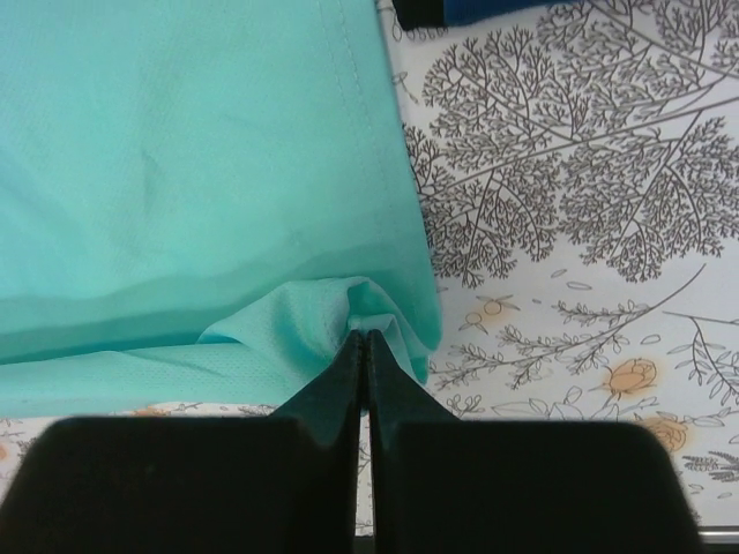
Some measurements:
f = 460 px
* **distance from camera to the point at (536, 83) (cm):** 13.7
* **distance from camera to the point at (360, 221) (cm):** 16.9
* **distance from camera to the point at (597, 261) (cm):** 16.4
